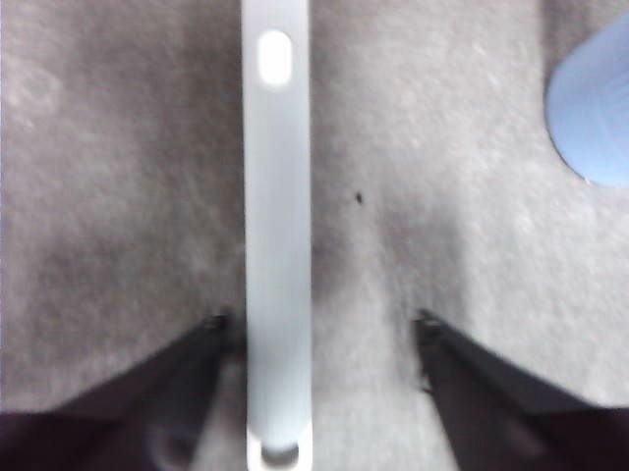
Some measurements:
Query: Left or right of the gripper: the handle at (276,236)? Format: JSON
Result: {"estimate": "left"}
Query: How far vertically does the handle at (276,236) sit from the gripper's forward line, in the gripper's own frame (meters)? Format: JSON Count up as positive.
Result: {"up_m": 0.028}
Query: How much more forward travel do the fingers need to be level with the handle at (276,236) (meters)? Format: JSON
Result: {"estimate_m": 0.010}
